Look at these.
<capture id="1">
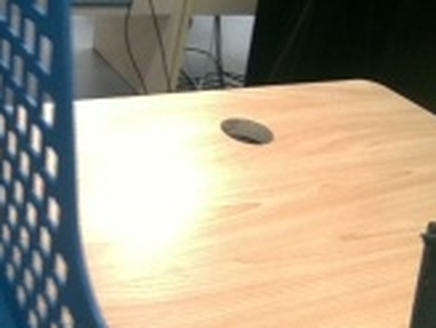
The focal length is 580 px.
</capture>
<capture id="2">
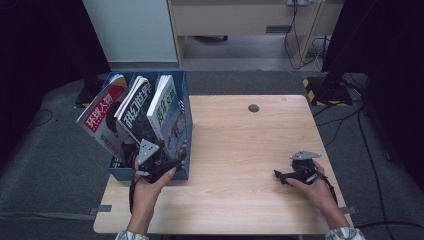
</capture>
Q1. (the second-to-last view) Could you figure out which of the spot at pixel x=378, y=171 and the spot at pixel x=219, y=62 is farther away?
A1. The spot at pixel x=219, y=62.

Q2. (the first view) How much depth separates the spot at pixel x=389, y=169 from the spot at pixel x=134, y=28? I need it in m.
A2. Approx. 1.34 meters.

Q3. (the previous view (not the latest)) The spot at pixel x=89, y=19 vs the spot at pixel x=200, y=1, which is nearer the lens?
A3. The spot at pixel x=200, y=1.

